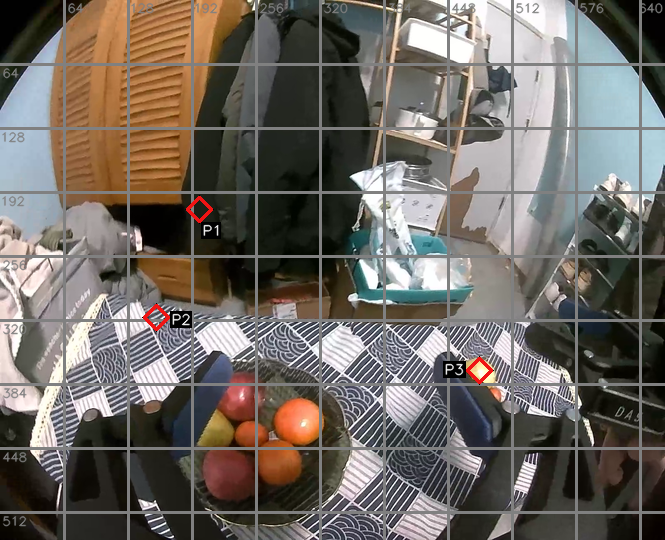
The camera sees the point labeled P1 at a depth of 22.9 inches.
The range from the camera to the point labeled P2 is 15.7 inches.
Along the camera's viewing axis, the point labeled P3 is 14.7 inches out.
